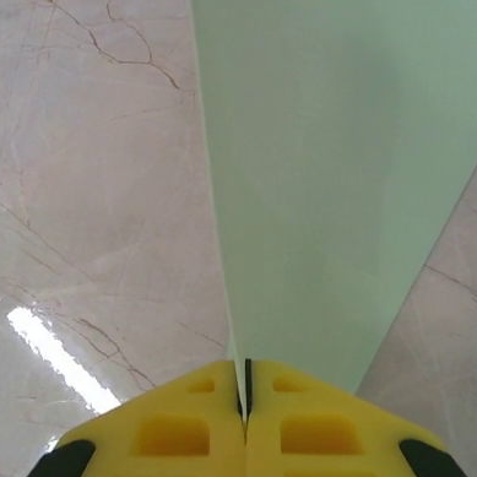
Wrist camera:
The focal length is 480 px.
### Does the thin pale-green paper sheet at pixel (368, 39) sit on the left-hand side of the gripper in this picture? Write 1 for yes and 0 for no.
0

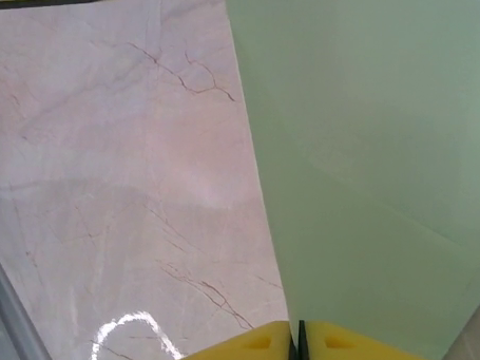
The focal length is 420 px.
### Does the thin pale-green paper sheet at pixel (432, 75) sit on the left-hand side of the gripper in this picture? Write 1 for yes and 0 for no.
0

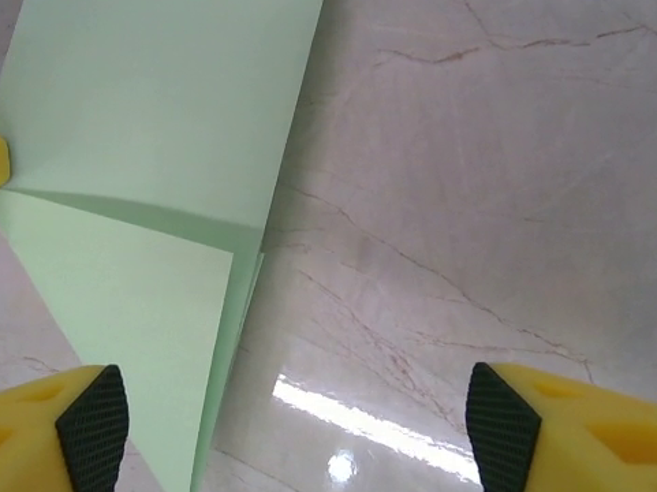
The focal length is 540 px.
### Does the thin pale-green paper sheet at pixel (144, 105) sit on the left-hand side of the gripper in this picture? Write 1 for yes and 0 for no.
1

